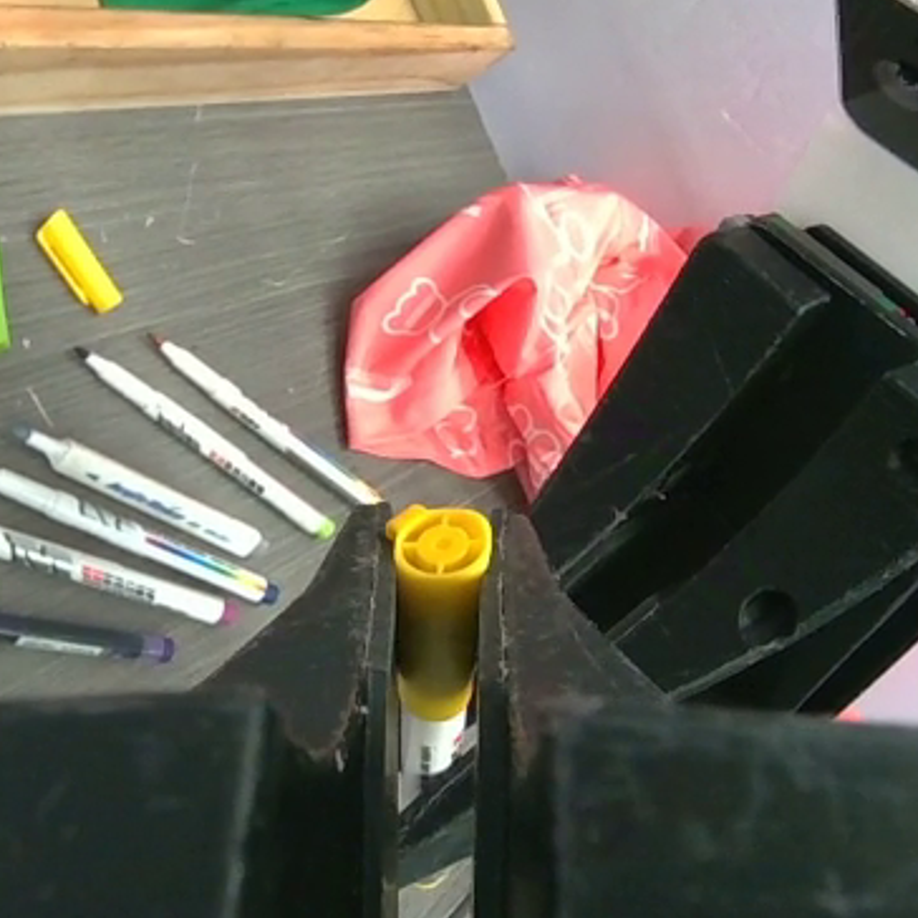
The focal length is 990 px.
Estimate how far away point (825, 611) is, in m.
0.15
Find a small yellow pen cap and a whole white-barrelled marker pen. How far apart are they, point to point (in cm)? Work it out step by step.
Small yellow pen cap: pixel (61, 240), depth ≈ 37.9 cm
Whole white-barrelled marker pen: pixel (84, 467), depth ≈ 35.9 cm
Offset across the image ≈ 8.8 cm
Depth offset = 37.9 - 35.9 = 2.0 cm
Distance = sqrt(offset across the image^2 + depth offset^2) = sqrt(8.8^2 + 2.0^2) = 9.0 cm
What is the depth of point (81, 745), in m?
0.03
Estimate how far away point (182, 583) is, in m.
0.38
